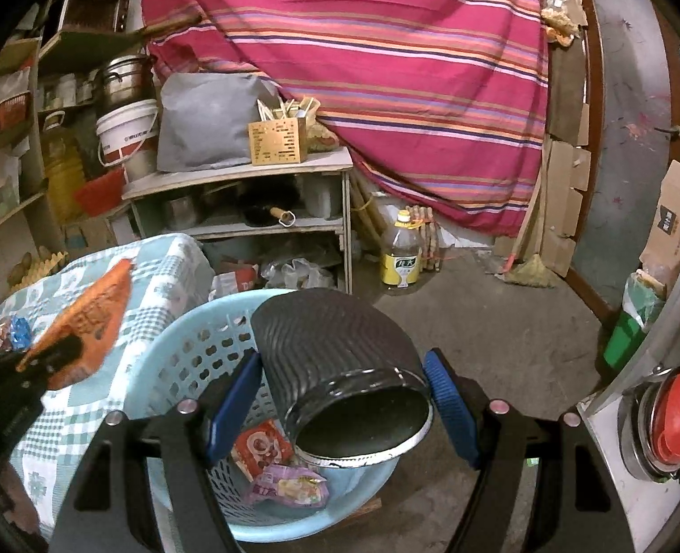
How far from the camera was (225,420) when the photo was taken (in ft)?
0.230

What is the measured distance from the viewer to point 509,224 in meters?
1.227

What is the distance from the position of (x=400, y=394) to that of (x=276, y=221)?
79.7 cm

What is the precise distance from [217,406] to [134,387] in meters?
0.192

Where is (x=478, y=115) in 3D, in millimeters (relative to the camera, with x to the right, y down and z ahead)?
(581, -680, 904)

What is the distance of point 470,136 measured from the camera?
961 mm

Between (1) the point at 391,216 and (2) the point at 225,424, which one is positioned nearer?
(2) the point at 225,424

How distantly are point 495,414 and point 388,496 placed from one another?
0.629 metres

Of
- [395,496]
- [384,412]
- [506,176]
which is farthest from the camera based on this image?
[506,176]

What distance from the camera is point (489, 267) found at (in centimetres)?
127.0

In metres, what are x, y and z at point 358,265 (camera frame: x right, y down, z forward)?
(0.082, -0.049, 1.253)

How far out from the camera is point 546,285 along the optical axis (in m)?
1.102

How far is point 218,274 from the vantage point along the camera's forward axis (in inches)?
39.76

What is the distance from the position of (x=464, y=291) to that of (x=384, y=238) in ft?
1.404

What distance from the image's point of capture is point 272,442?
1.112 ft

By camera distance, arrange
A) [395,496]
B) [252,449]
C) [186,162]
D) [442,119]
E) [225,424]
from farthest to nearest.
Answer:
[442,119]
[186,162]
[395,496]
[252,449]
[225,424]

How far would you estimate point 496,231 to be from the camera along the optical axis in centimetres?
126.8

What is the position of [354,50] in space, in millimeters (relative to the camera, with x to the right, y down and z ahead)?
(52, -846, 774)

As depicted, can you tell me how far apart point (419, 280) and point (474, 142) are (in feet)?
2.184

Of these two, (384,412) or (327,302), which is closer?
(384,412)

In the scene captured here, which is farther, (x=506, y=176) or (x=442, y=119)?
(x=506, y=176)

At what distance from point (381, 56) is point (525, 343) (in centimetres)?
121.3

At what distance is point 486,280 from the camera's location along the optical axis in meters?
1.178
